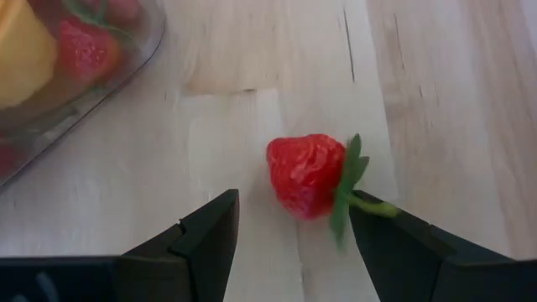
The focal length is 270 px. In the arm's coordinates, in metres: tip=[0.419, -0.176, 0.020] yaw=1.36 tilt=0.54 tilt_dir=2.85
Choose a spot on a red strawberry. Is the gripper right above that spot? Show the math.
Red strawberry: at (306, 174)
Where the gripper would land: (295, 201)
Error right in the picture ~ 0.002 m
Error up in the picture ~ 0.009 m
Picture right, in the arm's axes = (cos(yaw), sin(yaw)) = (cos(1.36), sin(1.36)) = (0.209, 0.978)
Picture up, in the arm's axes = (-sin(yaw), cos(yaw)) = (-0.978, 0.209)
Move = error right * picture right + error up * picture up = 0.002 * (0.209, 0.978) + 0.009 * (-0.978, 0.209) = (-0.008, 0.004) m
Target = tip + move = (0.419, -0.176) + (-0.008, 0.004) = (0.411, -0.172) m
Length of the move = sqrt((-0.008)**2 + 0.004**2) = 0.009 m
Lined up (within 0.02 m)? 0.009 < 0.02, so yes
